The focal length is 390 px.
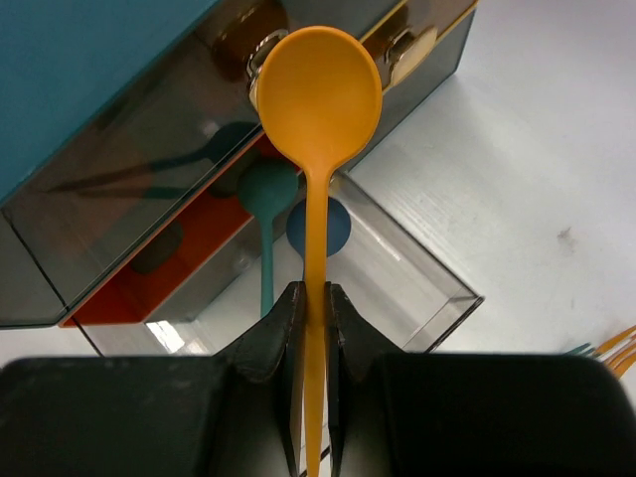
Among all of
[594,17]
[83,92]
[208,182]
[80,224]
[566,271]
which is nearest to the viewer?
[83,92]

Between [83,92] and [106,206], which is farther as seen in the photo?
[106,206]

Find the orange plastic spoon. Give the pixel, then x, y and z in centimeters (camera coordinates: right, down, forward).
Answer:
[318, 94], at (0.1, -4.7, 12.9)

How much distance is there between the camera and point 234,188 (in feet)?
0.884

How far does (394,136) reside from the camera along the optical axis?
349 millimetres

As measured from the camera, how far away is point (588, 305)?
298 mm

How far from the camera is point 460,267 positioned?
1.046 feet

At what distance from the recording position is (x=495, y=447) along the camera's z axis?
29 millimetres

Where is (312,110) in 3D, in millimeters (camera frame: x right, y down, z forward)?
(-1, -42, 131)

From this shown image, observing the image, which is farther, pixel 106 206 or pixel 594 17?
pixel 594 17

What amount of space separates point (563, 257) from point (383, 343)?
0.940 ft

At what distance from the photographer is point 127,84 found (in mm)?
127

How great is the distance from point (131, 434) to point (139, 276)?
261mm

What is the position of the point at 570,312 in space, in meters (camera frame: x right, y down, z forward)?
(0.198, 0.058, 0.299)

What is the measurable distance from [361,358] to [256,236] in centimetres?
23.3

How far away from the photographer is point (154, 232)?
19.7 centimetres

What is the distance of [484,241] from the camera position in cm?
32.0

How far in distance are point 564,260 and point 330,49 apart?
0.918ft
